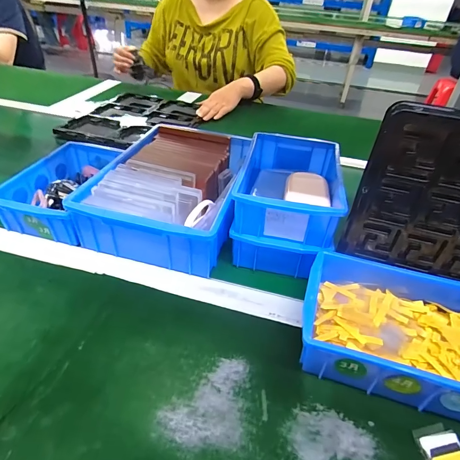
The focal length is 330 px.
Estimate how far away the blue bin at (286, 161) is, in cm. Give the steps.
Endpoints: (231, 193), (345, 193)
Real size ≈ 16.1 cm
Size in the image = 345 - 231 = 114 px
Depth = focal length · real size / size in the image = 330 · 16.1 / 114 = 46.6 cm
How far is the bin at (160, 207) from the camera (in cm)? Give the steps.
Endpoints: (65, 200), (227, 237)
Real size ≈ 26.2 cm
Size in the image = √((227 - 65)² + (237 - 200)²) = 166 px
Depth = focal length · real size / size in the image = 330 · 26.2 / 166 = 52.1 cm
